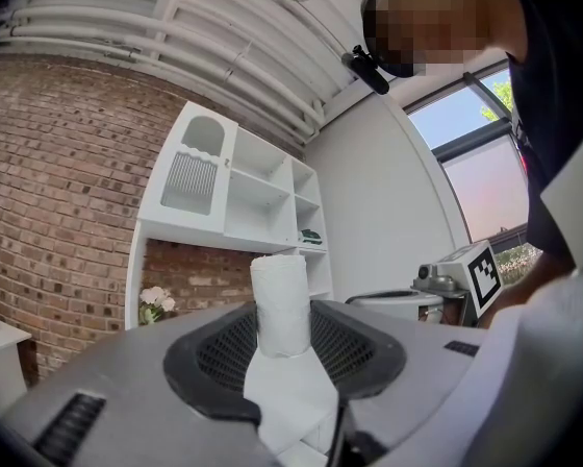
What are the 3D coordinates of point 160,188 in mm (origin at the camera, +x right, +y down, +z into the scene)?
(-471, -156, 448)

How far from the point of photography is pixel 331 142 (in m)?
1.641

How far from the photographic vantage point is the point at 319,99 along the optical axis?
5.134ft

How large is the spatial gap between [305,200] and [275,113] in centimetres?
109.3

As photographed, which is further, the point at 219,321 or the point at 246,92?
the point at 246,92

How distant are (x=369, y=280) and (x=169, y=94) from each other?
2.250 metres

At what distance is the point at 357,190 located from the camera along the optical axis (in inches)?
52.92

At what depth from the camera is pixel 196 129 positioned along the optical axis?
59.5 cm

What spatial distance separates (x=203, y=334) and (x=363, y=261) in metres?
1.324

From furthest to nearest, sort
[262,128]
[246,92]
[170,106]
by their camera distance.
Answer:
1. [262,128]
2. [246,92]
3. [170,106]

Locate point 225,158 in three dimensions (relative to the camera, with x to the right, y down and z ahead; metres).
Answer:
(-0.319, -0.357, 0.669)

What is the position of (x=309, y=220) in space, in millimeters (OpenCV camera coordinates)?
(146, -103, 1238)

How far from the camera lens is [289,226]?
94.6cm

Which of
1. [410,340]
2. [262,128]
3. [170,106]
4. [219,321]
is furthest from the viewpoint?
[262,128]

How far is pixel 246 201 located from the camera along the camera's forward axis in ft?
3.361

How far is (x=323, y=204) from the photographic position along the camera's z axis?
1.604 m

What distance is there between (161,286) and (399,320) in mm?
921

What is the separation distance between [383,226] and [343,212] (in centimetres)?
40.0

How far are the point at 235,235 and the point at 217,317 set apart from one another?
597 mm

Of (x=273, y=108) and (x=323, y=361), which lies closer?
(x=323, y=361)

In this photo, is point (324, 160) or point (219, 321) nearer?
point (219, 321)

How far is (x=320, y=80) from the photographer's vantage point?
1323 millimetres

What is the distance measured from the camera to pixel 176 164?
506mm
